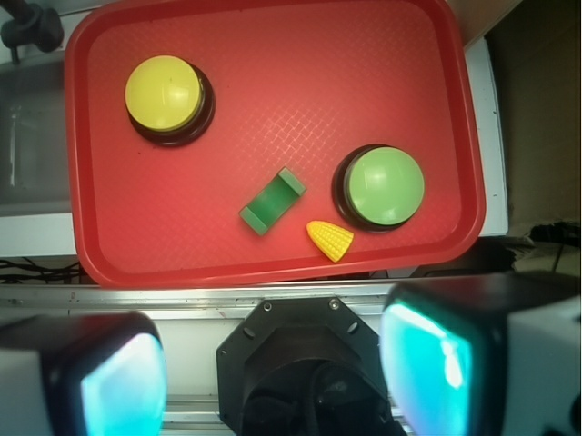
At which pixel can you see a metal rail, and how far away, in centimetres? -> (273,295), 28.3 centimetres
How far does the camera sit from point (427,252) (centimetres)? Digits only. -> 29.4
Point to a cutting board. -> Not visible.
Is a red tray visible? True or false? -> True.
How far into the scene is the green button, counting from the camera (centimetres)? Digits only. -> 26.9
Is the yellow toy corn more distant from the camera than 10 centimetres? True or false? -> True.
